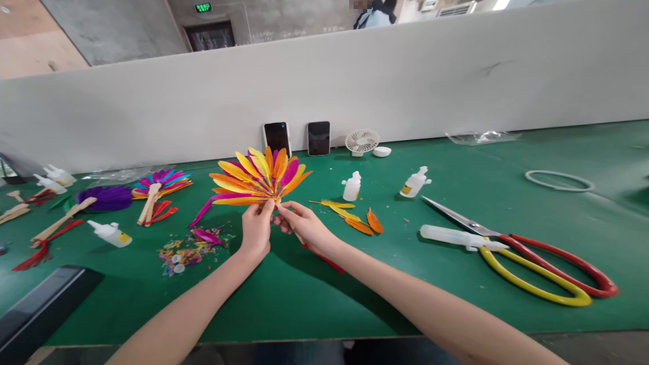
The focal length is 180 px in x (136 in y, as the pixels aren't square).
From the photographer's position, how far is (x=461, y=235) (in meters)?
0.382

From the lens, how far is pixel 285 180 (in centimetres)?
33.0

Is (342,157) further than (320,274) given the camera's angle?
Yes

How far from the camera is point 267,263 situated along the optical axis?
11.76 inches

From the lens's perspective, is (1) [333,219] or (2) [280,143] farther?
(2) [280,143]

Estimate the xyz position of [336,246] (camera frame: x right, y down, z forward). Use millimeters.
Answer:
(13, 117, 275)

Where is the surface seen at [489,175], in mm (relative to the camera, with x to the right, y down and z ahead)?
(428, -28, 663)

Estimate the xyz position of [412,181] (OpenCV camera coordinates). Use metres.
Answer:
(0.176, -0.004, 0.466)

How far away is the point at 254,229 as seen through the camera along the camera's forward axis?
0.890 feet

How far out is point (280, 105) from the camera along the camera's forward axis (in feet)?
1.762

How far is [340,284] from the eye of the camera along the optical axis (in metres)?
0.296

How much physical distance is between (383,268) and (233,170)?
0.285 m

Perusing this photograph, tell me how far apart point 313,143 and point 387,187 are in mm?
520

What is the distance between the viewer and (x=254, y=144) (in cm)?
60.4

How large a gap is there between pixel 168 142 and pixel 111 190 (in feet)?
0.896

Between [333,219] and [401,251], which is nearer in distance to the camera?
[401,251]

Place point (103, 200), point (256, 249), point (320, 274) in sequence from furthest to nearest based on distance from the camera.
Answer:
point (103, 200) → point (320, 274) → point (256, 249)

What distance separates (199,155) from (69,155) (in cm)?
46.4

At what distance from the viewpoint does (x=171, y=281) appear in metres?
0.252

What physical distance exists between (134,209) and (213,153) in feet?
1.121

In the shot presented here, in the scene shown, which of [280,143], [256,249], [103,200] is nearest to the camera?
[256,249]

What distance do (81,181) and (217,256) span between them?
0.740 meters

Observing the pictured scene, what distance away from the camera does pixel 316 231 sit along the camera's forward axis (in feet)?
0.929
